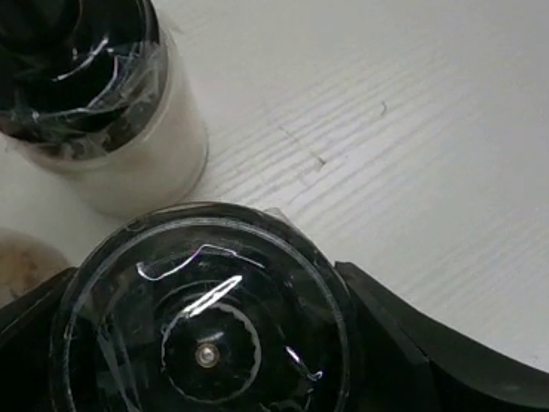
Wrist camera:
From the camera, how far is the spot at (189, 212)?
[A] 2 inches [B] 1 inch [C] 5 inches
[C]
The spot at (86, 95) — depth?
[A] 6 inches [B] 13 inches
[A]
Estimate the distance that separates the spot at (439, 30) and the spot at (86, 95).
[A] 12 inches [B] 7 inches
[B]
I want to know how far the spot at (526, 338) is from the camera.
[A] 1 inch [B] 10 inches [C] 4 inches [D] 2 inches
[B]
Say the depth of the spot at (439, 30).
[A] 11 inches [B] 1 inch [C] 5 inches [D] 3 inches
[A]
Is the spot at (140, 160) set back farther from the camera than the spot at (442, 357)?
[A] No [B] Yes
[B]
